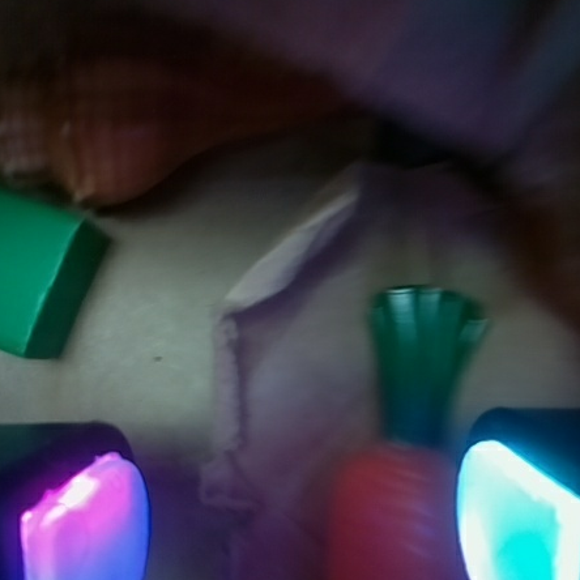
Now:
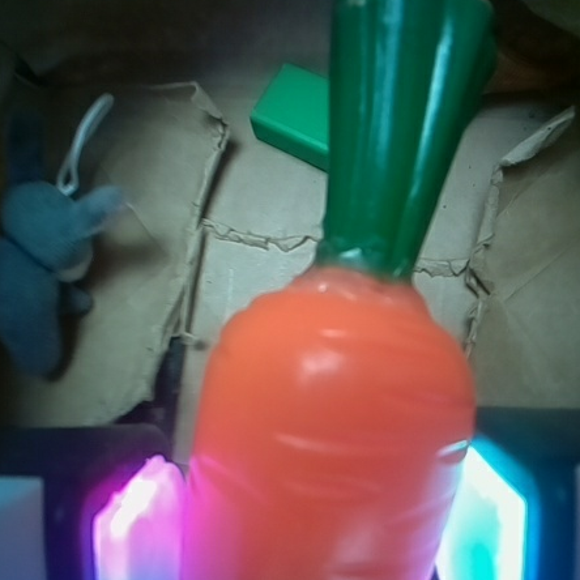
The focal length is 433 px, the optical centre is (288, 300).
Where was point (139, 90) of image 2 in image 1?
out of view
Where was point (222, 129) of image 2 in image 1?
out of view
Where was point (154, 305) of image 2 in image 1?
out of view
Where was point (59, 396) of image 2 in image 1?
out of view
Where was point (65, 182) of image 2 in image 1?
out of view
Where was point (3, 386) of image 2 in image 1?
out of view
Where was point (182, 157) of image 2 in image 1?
out of view
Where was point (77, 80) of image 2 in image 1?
out of view
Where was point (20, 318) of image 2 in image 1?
out of view
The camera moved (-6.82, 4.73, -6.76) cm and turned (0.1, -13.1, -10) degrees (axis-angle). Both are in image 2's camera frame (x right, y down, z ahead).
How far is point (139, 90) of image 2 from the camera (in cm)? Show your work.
Same point in image 1: out of view, so can't triangulate
Depth by eye ≈ 17.9 cm
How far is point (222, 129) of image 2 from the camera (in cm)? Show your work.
Same point in image 1: out of view, so can't triangulate
Depth by eye ≈ 16.9 cm
